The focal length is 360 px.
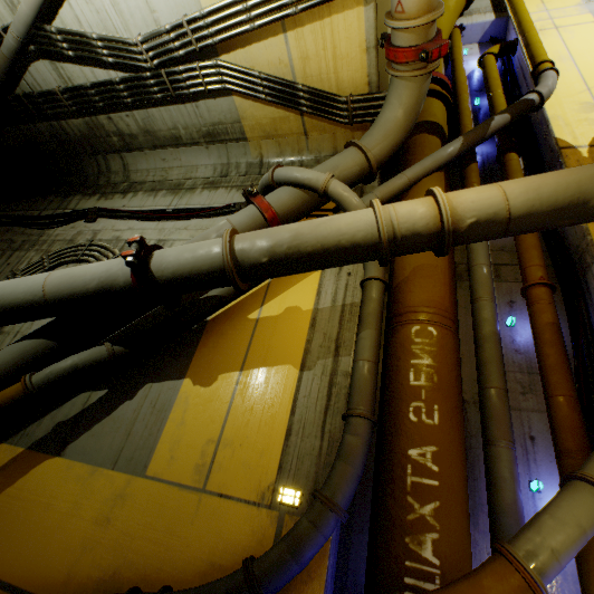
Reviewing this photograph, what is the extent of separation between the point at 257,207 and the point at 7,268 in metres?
4.93

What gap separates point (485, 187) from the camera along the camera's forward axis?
3166 millimetres

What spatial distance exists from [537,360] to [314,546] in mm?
2671

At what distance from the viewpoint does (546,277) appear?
3938 mm

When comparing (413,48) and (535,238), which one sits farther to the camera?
(535,238)

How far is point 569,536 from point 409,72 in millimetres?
4590

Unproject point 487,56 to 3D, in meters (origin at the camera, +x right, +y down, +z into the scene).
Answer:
(3.76, -4.78, 6.99)

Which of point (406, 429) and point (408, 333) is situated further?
point (408, 333)

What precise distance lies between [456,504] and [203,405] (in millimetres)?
2467

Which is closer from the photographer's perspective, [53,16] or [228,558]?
[228,558]

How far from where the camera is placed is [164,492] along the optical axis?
339 cm

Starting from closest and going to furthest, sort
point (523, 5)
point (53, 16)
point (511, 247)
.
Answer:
point (511, 247) < point (53, 16) < point (523, 5)

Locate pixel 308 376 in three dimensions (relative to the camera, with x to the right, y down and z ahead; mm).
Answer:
(119, 826, 3771)

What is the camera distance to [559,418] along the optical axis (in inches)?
124

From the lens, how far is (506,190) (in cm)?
307

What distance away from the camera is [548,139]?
5.30 metres

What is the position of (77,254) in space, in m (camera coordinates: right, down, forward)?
(-3.62, -0.72, 5.80)

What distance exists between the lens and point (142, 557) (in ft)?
10.2

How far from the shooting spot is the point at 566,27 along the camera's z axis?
272 inches

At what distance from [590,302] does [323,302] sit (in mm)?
2917

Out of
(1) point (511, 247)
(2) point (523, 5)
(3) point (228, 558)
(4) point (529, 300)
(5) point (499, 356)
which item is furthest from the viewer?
(2) point (523, 5)

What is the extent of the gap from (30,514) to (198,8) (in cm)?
622

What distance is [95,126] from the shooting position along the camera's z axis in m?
6.53
